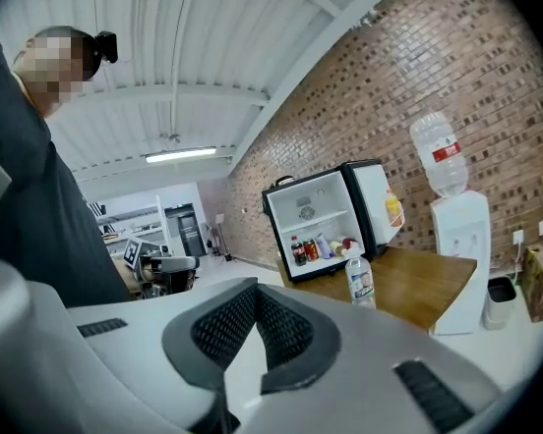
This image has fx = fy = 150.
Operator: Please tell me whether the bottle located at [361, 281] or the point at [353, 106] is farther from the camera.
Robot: Looks like the point at [353, 106].
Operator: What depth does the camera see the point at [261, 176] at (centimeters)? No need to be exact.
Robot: About 256 centimeters from the camera.
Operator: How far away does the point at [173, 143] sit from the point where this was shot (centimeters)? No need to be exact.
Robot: Somewhere near 179 centimeters.
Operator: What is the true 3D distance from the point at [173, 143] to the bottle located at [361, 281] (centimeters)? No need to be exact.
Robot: approx 256 centimeters
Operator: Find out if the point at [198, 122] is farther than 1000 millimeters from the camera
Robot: yes
